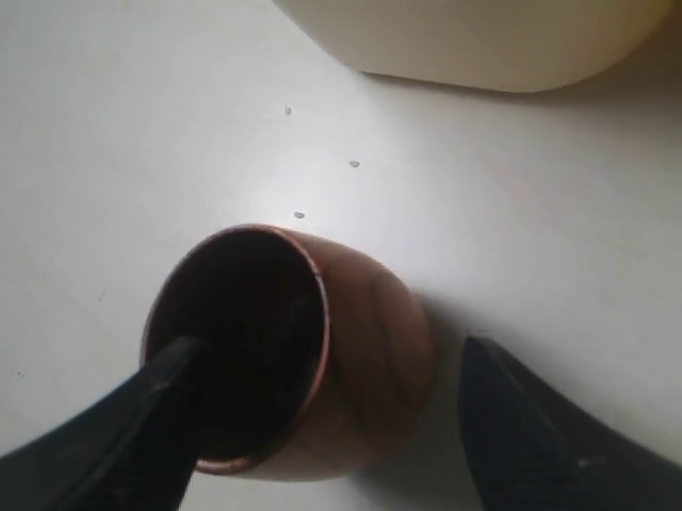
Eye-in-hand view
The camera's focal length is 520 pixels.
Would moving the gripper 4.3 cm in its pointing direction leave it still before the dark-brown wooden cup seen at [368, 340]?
no
